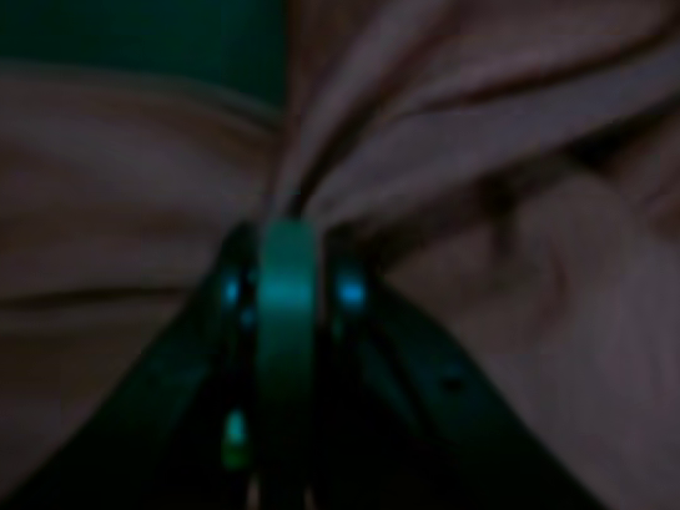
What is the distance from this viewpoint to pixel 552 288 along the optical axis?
17.1cm

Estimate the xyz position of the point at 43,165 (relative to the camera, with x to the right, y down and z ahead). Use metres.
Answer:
(-0.084, -0.025, 0.193)

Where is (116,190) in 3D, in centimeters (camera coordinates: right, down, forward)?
(-6.3, -1.8, 19.0)

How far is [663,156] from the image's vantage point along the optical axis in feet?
0.57

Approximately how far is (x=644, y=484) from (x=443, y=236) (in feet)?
0.26

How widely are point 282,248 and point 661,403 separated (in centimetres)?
11.8

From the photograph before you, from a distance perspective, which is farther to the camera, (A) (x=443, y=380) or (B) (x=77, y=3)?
(B) (x=77, y=3)

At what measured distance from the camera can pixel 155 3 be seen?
0.630 feet

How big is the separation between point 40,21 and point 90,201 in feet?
0.17

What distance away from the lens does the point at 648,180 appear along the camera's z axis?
17.5cm

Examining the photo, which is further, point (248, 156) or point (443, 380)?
point (248, 156)

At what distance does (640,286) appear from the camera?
170 millimetres

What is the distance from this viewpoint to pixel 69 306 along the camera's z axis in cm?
19.1

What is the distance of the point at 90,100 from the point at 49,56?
1.8 centimetres

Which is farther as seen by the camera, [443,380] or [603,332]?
[603,332]

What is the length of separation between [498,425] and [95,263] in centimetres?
14.8

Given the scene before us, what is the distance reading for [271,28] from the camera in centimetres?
18.9

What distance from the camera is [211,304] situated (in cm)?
8.7

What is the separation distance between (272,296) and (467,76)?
10.0 cm

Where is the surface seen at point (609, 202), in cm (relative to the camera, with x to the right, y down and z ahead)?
(6.6, -1.2, 17.4)

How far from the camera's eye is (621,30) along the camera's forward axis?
16.8cm
